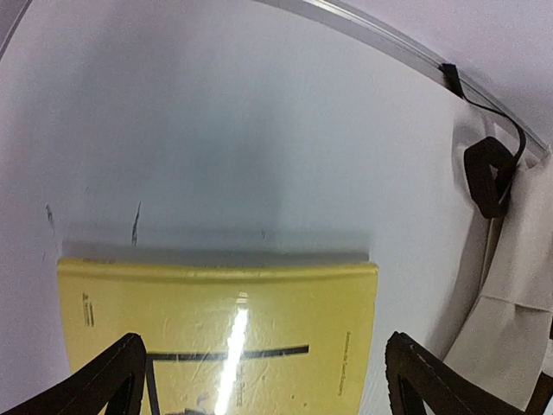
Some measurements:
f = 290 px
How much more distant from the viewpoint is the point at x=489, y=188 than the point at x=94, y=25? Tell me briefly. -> Approximately 4.8 cm.
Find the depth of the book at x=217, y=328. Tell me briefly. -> 17.2 cm.
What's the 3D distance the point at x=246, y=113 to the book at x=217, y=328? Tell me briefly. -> 14.3 cm or so.
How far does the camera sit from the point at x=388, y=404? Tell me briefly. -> About 22.1 cm from the camera.
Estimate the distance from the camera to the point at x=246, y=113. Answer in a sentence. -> The depth is 19.5 cm.
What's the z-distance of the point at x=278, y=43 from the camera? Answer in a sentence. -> It's roughly 20.3 cm from the lens.
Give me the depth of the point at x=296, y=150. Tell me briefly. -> Roughly 20.3 cm from the viewpoint.
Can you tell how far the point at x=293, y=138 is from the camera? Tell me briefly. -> Depth: 20.3 cm.
